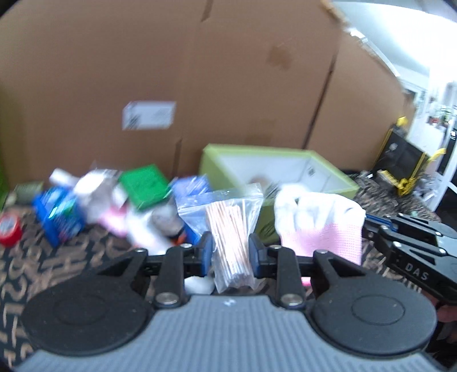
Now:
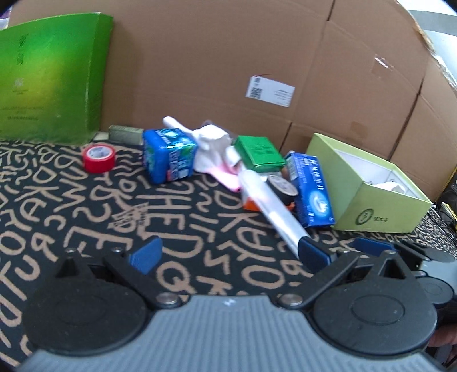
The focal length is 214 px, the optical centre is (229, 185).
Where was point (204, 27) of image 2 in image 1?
[70, 67]
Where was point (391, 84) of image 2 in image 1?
[295, 69]
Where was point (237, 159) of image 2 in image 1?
[124, 197]
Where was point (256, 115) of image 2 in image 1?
[140, 142]
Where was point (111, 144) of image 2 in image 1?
[18, 208]
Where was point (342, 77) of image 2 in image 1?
[230, 77]
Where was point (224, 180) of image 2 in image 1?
[114, 226]
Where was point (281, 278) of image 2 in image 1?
hidden
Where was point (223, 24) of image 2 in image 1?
[87, 58]
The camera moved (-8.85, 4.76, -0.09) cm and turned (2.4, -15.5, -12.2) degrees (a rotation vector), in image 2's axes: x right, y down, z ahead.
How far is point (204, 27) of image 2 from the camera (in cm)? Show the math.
Match in image 1: (70, 67)
Lens distortion: too large to triangulate
Estimated depth ~ 26.7 cm
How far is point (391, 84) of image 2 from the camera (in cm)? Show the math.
Match in image 1: (295, 69)
Lens distortion: too large to triangulate
Estimated depth ~ 34.0 cm
